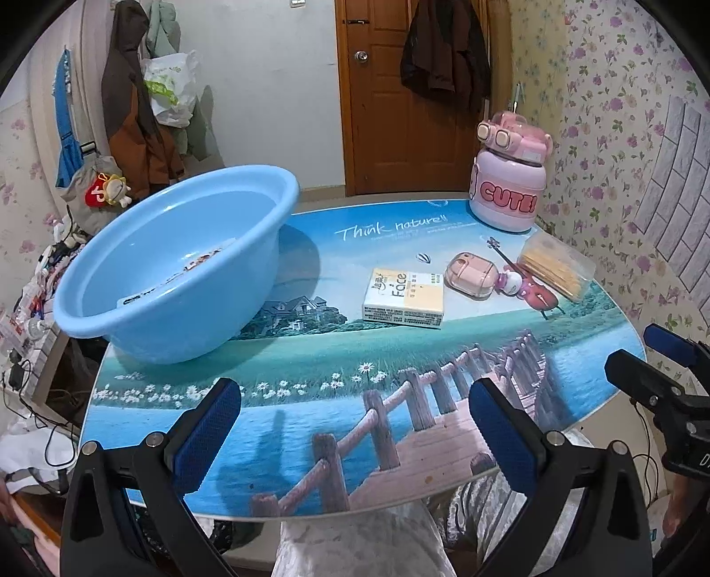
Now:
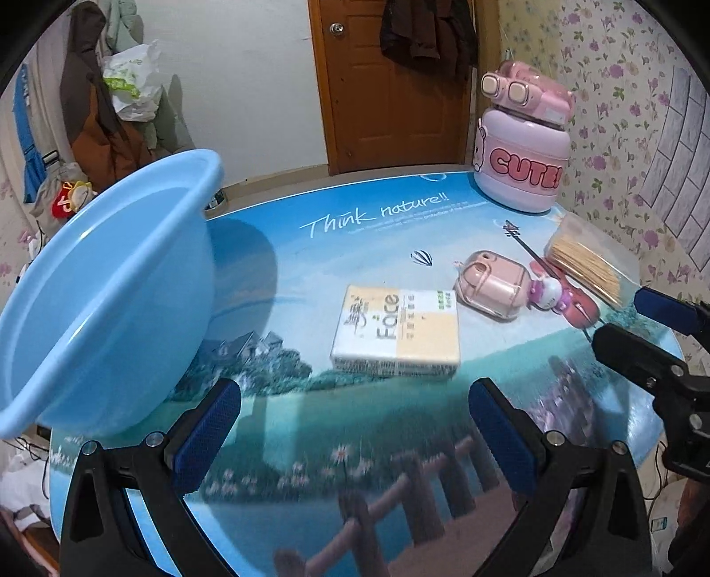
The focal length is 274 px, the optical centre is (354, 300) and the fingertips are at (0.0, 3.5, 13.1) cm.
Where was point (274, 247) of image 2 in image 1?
[316, 245]
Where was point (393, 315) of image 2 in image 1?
[402, 284]
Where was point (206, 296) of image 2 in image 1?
[271, 275]
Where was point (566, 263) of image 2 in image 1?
[534, 267]
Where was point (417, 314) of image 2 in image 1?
[417, 284]
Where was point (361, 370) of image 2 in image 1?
[381, 316]
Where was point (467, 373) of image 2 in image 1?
[449, 326]
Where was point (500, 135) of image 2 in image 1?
[488, 171]
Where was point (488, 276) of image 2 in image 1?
[466, 267]
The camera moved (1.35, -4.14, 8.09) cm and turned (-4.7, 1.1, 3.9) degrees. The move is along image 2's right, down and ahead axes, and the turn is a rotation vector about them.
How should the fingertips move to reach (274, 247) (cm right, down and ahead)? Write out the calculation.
Same point in image 1: (316, 245)
Lens distortion: too large to triangulate
Depth by eye: about 22.7 cm
Right of the camera: about -6.9 cm
Down from the camera: about -4.6 cm
Offset = (right, down, depth) - fingertips = (-6.9, -4.6, 22.7) - (0.0, 3.5, 13.1) = (-6.9, -8.1, 9.6) cm
Between the fingers? no
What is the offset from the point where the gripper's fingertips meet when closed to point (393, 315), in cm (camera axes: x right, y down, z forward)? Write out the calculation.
Same point in image 1: (402, 284)
Lens distortion: small
With the camera's turn undone = (402, 284) rotated by (4.7, -1.1, -3.9) degrees = (395, 258)
Disparity in y = 258 - 315 = -57 px
Pixels from centre = 258 - 300 = -42 px
Depth = (focal length * move down - pixels from centre * move ahead) / disparity = (274 * (-4.14) - (-42) * 8.09) / (-57) = (-1134.36 - (-339.78)) / (-57) = -794.58 / (-57) = 13.9 cm
Right of the camera = (x - centre x) * depth / focal length = (393 - 354) * 13.9 / 274 = 2.0 cm
Down from the camera = (y - centre y) * depth / focal length = (315 - 300) * 13.9 / 274 = 0.8 cm
Offset = (right, down, depth) - fingertips = (2.0, 0.8, 13.9) - (0.0, 3.5, 13.1) = (2.0, -2.7, 0.8) cm
Between the fingers? no
